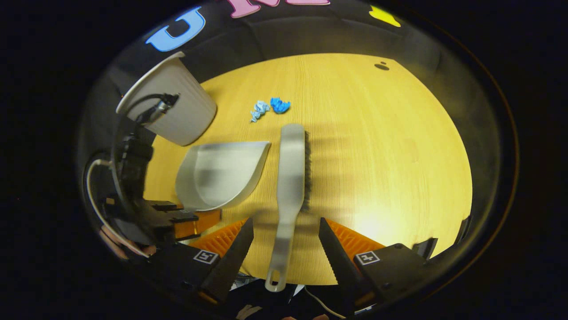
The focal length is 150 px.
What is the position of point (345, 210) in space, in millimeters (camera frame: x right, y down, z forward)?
(96, 83, 198)

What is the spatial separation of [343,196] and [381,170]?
87 mm

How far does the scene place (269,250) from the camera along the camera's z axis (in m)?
0.200

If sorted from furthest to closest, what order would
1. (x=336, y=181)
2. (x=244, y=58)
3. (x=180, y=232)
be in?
(x=244, y=58) > (x=336, y=181) > (x=180, y=232)

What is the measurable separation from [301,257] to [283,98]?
1.235ft

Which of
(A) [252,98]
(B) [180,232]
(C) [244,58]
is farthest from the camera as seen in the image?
(C) [244,58]

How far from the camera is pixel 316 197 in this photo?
0.218 meters

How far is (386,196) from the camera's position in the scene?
0.621 feet

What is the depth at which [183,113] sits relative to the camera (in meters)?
0.255

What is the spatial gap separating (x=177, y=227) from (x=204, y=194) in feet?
0.443

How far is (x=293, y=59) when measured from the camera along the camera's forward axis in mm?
407

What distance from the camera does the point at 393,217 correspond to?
6.77 inches

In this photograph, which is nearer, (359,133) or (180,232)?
(180,232)

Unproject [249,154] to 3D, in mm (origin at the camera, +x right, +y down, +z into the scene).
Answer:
(-69, -19, 272)

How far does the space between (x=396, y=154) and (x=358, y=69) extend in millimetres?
344

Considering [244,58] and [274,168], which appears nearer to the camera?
[274,168]

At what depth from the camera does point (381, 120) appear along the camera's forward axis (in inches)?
9.40

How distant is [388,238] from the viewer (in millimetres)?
159

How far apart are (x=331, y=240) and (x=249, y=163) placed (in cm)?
20.9

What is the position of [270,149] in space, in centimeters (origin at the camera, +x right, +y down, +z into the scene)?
(-2.6, -3.1, 26.9)

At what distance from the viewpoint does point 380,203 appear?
0.188 m

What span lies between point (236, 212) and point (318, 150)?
0.195 meters

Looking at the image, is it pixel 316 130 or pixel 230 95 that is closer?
pixel 316 130
